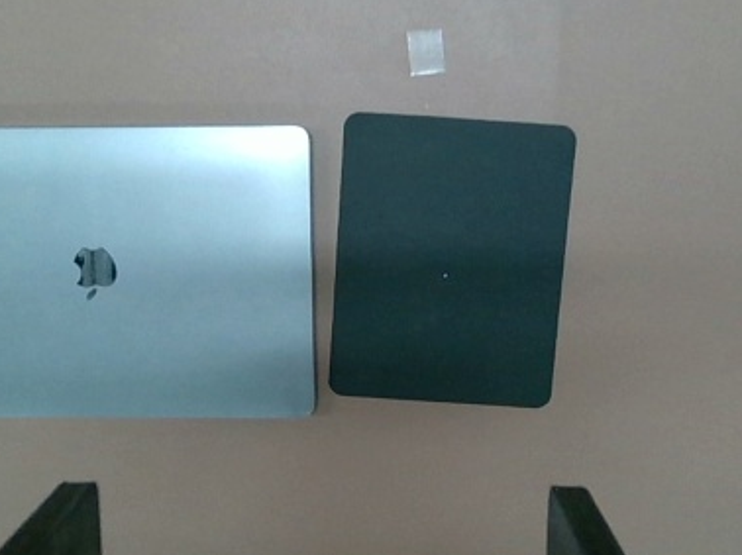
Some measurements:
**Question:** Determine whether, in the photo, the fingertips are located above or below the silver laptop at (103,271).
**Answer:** below

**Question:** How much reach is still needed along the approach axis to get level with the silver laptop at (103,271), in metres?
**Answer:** 0.37 metres

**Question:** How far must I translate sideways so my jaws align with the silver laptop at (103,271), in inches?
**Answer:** left 7 inches

